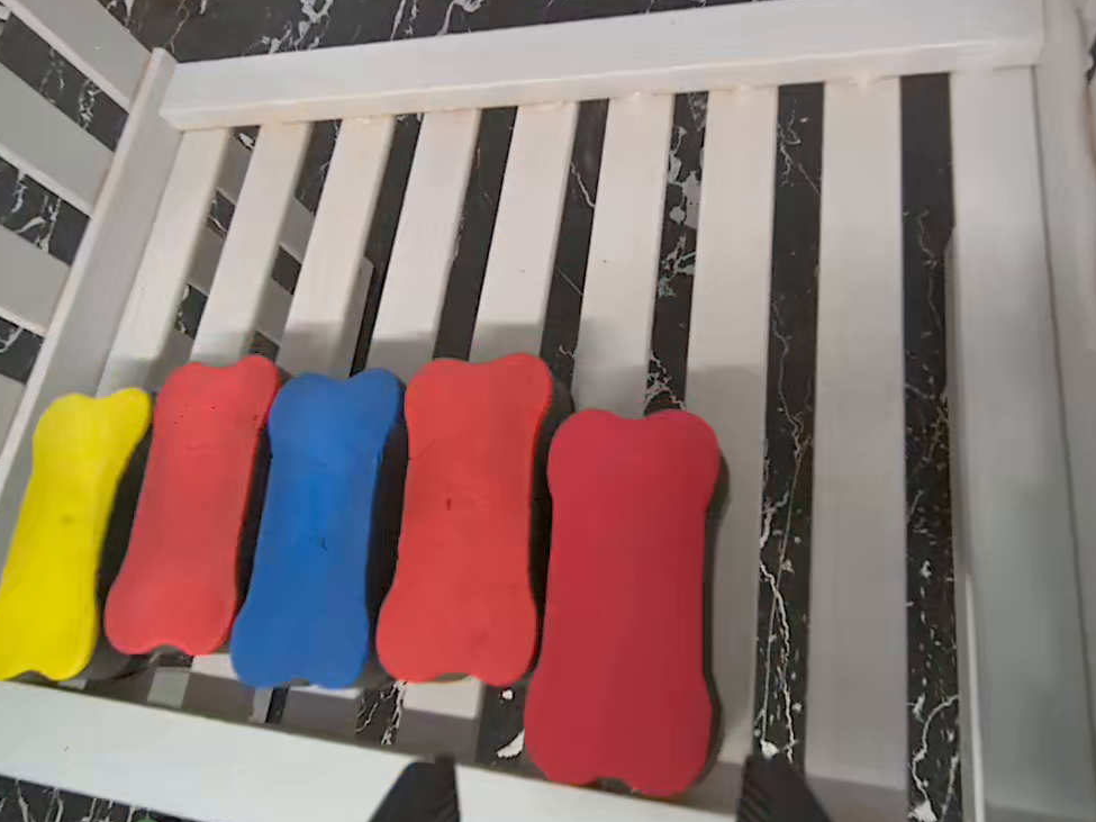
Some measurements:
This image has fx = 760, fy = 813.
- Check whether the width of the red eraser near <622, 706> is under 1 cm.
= no
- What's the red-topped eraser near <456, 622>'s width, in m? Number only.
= 0.032
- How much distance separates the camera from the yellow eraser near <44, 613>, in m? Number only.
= 0.191
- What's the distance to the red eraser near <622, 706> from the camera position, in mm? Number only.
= 152
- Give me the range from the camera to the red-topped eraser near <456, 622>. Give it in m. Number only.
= 0.166
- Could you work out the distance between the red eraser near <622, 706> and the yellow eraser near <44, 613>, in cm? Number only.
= 15.0
